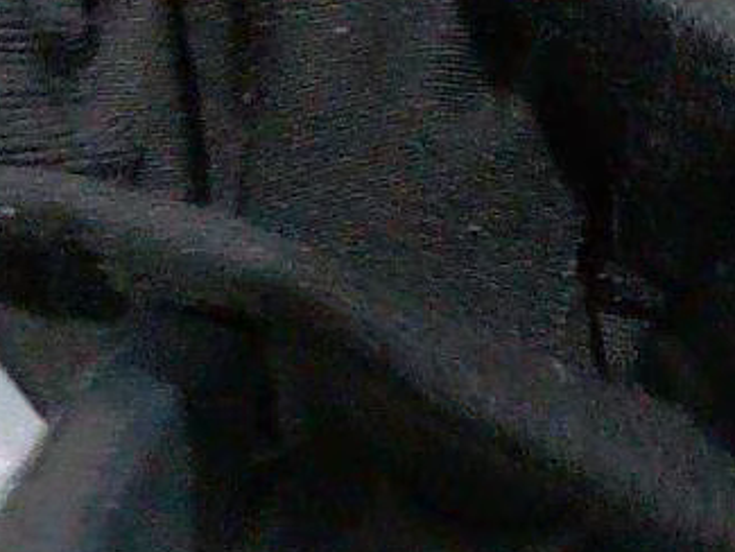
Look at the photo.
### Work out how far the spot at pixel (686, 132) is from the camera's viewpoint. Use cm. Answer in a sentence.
It's 8.0 cm away.

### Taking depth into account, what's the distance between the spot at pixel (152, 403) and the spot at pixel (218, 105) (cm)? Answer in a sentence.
I get 4.6 cm.

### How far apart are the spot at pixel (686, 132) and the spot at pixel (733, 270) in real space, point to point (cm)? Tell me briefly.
approx 1.5 cm

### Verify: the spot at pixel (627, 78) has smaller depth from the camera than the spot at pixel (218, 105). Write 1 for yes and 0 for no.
1

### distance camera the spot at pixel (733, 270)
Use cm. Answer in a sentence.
The spot at pixel (733, 270) sits about 8.4 cm away.

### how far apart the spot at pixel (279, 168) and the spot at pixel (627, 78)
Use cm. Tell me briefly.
4.1 cm

